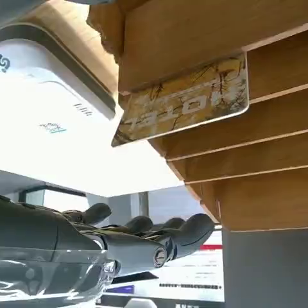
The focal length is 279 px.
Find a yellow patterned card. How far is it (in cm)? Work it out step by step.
Pixel: (182, 98)
Endpoints: (121, 120), (247, 81)
Span in the image = sqrt((247 - 121)**2 + (120 - 81)**2) = 132 px
Real span ~ 5.4 cm
Distance from the camera = focal length * real span / span in the image = 279 * 5.4 / 132 = 11.4 cm
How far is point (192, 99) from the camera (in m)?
0.10
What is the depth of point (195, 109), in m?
0.10
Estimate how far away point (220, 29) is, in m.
0.12
